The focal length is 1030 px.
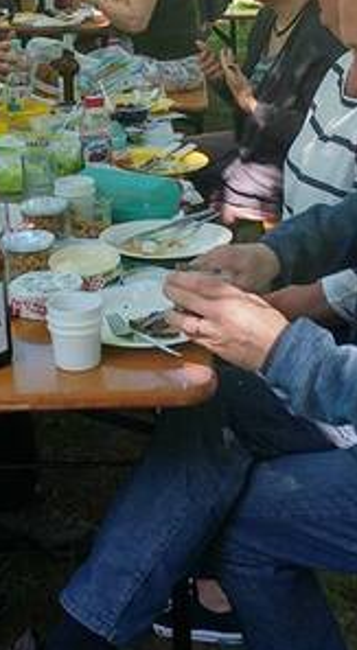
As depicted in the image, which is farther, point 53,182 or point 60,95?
point 60,95

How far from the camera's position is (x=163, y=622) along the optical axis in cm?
289

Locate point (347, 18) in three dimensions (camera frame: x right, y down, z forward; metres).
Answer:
(0.32, -0.57, 1.89)

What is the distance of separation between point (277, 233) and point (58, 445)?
137 centimetres

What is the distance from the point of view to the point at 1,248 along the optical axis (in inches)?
95.7

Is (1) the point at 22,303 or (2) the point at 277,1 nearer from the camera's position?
(1) the point at 22,303

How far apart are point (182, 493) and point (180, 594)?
1.03ft

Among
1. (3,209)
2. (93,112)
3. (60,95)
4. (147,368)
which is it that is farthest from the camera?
(60,95)

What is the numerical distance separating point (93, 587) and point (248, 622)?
361 mm

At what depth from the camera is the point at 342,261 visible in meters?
2.66

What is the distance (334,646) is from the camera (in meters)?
2.38

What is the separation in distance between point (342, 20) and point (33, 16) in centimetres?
493

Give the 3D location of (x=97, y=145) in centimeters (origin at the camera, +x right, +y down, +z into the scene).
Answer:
(-26, -57, 324)

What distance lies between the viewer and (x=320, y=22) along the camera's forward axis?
11.5 ft

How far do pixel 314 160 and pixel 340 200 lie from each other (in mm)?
271

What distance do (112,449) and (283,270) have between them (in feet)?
4.24

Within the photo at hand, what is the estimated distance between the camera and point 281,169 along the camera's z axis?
3814 mm

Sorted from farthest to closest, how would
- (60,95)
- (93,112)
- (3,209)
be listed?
1. (60,95)
2. (93,112)
3. (3,209)

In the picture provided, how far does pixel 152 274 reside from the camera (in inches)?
94.8

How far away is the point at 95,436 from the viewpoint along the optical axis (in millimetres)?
3719

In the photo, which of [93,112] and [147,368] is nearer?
[147,368]

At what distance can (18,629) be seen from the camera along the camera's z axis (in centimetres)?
289

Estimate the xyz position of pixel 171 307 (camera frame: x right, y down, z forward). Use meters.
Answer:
(-0.01, -0.04, 2.22)
